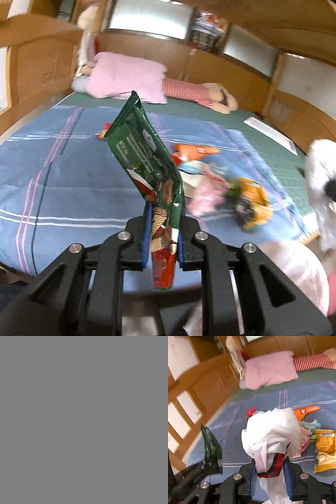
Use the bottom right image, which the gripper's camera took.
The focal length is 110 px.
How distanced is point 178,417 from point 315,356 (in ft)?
4.326

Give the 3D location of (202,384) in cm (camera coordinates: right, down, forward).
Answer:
(-40.4, -28.4, 81.2)

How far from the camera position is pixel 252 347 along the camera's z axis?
52.57 inches

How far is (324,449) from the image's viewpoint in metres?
0.238

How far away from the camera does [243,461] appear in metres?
0.414

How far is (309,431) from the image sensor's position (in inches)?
12.90

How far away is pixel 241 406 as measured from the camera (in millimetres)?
836

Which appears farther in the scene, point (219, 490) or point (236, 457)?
point (236, 457)

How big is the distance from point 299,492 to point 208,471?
0.191 m

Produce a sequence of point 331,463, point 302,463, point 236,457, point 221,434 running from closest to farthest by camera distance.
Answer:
point 331,463 → point 302,463 → point 236,457 → point 221,434

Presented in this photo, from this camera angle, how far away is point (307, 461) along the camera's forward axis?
294 millimetres

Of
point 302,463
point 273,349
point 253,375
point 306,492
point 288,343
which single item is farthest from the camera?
point 273,349

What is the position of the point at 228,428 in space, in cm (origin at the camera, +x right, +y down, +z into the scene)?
(-14.3, 5.0, 66.2)

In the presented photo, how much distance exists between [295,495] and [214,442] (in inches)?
8.95

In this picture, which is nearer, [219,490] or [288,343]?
[219,490]

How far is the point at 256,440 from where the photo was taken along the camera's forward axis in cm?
11.6

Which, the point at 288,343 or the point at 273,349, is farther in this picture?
the point at 273,349

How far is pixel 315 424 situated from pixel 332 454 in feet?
0.493

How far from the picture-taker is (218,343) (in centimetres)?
255.3

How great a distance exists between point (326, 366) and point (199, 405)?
117.9cm

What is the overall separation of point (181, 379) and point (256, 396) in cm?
59.6

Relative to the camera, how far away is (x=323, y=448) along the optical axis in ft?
0.798

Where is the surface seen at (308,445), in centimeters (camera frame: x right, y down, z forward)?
(17.1, 7.7, 30.8)
